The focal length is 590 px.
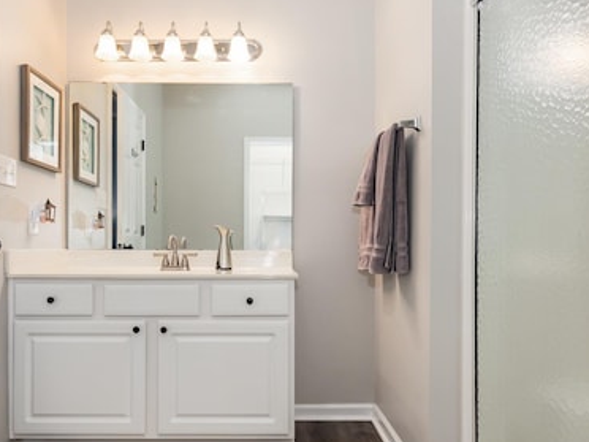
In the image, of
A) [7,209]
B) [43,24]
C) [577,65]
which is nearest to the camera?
[577,65]

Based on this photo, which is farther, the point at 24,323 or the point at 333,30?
the point at 333,30

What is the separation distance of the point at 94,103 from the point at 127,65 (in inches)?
10.1

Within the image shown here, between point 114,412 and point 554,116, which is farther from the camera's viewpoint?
point 114,412

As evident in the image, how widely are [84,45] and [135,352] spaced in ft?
5.21

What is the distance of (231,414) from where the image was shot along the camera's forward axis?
228 cm

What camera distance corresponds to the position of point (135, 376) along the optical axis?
2.26 metres

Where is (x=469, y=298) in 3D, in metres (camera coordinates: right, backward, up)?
(0.55, -1.89, -0.25)

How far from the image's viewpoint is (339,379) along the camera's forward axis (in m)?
2.93

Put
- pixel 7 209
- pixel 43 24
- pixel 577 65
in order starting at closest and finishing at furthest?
pixel 577 65, pixel 7 209, pixel 43 24

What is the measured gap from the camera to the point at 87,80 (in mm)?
2923

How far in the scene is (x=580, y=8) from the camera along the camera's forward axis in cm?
130

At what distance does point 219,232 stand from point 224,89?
0.72m

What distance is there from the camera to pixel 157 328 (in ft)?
7.51

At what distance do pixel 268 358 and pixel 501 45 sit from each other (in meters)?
1.38

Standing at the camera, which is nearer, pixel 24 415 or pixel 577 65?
pixel 577 65

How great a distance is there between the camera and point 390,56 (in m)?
2.62

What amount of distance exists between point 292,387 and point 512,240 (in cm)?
110

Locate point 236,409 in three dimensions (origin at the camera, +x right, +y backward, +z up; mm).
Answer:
(-229, -2285, -742)

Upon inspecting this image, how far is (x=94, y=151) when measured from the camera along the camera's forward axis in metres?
2.86

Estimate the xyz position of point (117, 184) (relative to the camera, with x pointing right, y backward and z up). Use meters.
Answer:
(-0.87, -2.86, 0.18)

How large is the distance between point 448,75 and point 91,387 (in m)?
1.74

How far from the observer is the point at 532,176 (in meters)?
1.51
